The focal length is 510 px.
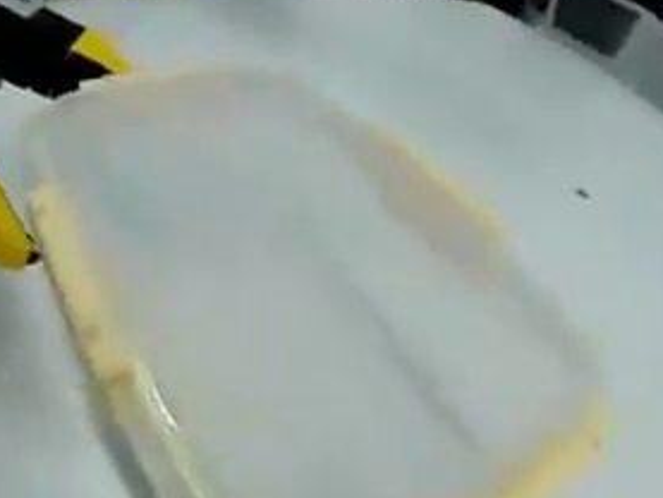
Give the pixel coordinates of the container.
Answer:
[317,322]

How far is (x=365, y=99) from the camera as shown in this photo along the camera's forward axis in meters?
0.364

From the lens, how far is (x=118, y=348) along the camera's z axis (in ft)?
0.345

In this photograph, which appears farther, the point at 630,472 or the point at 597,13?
the point at 597,13

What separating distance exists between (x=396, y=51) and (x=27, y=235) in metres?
0.442

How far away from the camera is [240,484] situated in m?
0.133

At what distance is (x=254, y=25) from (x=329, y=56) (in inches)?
3.61

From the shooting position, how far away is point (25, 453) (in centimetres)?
12.6

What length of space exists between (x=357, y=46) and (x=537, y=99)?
19.6 cm

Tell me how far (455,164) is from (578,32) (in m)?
1.980

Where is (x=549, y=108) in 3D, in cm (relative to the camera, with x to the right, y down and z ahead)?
(22.5, -15.1, 48.1)

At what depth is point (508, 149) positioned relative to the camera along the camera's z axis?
36.3 cm

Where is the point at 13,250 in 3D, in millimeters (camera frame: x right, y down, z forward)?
(-78, -2, 108)

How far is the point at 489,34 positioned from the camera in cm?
68.7

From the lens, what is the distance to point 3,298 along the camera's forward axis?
16.6 centimetres

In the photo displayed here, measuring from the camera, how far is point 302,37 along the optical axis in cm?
45.0

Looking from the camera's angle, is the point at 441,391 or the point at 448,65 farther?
the point at 448,65
